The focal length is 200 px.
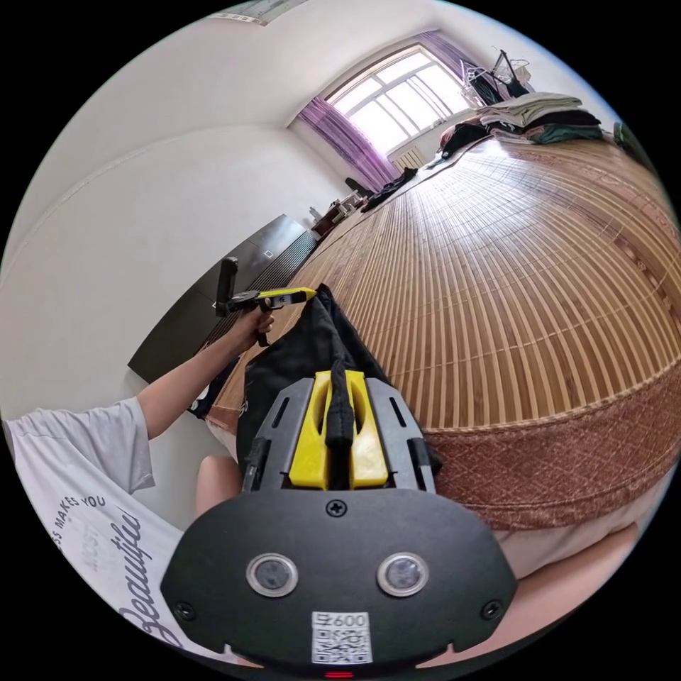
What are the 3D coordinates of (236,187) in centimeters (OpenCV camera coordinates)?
(-114.1, -181.0, 167.2)

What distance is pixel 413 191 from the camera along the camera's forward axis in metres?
0.68

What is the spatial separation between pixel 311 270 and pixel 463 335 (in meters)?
0.99

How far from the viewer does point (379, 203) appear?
1.05 m

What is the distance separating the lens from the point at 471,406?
125 mm

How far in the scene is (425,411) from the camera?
15.4 cm

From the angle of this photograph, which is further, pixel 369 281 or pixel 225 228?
pixel 225 228

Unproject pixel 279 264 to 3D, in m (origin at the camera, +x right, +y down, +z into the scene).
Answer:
(-0.550, -0.791, 1.792)

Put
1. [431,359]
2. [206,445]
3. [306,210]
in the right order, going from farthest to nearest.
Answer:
[306,210]
[206,445]
[431,359]

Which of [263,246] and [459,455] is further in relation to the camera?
[263,246]

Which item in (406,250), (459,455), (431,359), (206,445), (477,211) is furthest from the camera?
(206,445)

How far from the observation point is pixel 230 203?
63.33 inches

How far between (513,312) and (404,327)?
0.425 feet

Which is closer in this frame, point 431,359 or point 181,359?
point 431,359

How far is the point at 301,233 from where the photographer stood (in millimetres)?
2121

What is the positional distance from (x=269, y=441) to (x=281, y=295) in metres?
0.40

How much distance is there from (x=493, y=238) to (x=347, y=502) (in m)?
0.33

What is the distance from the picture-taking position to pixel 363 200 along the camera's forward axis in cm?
236.6

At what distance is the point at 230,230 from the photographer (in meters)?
1.58

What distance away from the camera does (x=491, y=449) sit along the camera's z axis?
0.312 feet

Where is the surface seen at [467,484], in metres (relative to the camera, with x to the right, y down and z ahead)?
(0.082, 0.086, 0.093)

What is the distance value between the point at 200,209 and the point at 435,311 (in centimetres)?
223.8

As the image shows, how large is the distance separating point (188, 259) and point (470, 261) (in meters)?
1.86
